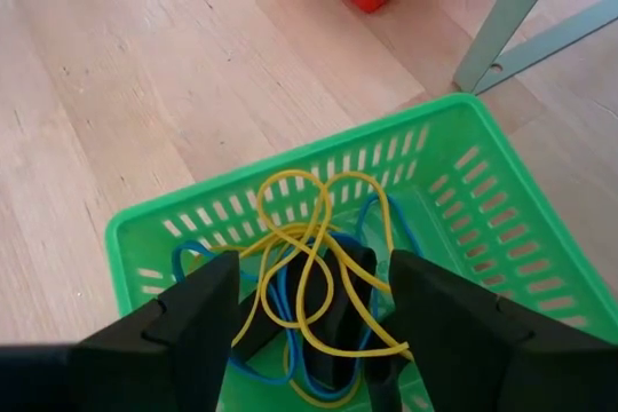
Relative to the gripper, the green basket seen at 469,218 is on the right.
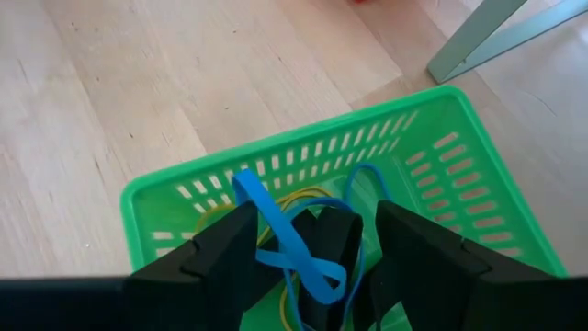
Relative to the gripper, the green basket seen at 184,199 is on the left.
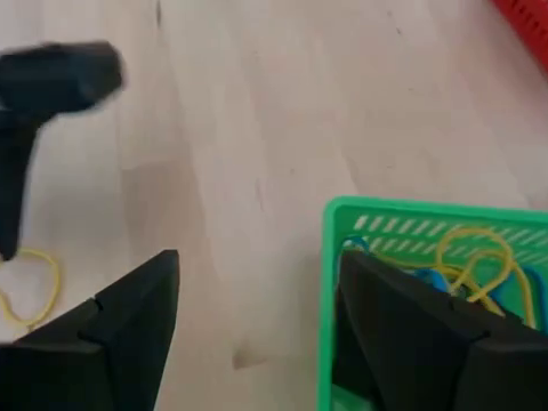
Relative to the gripper, the green basket seen at 438,247 is on the right.
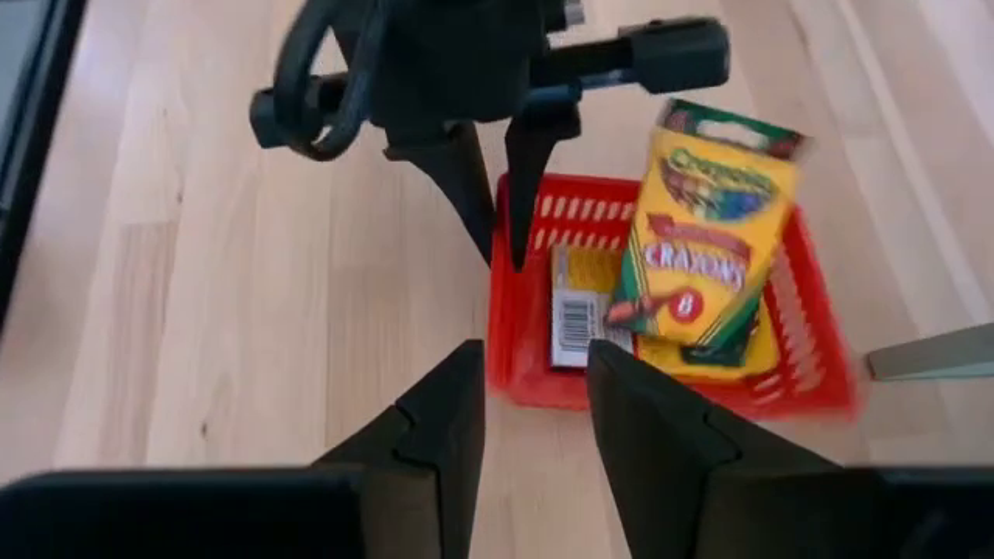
Relative to the gripper, the crayon box seen at 702,247 is on the right.
